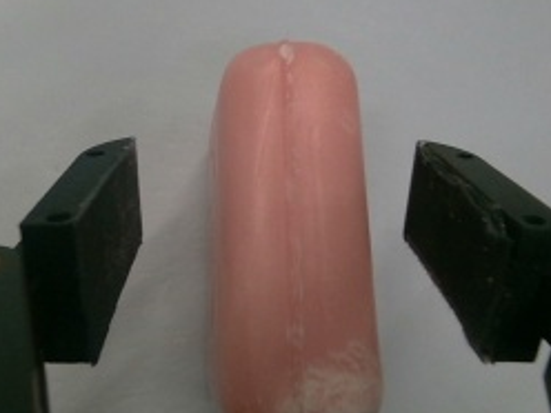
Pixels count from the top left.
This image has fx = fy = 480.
**Question:** How do the pink sausage located at (289, 254) and the spot at pixel (138, 349) compare, which is closer to the camera?
**Answer:** pink sausage located at (289, 254)

**Question:** For this image, determine the depth of the spot at pixel (229, 9). Give it in cm. Leave out the unit.
**Answer:** 15.4

**Question:** Has the spot at pixel (165, 89) got more than 30cm of space between it and the camera? Yes or no?
**Answer:** no

**Question:** distance camera the spot at pixel (238, 336)
Give it in cm. Leave out the unit.
**Answer:** 8.4

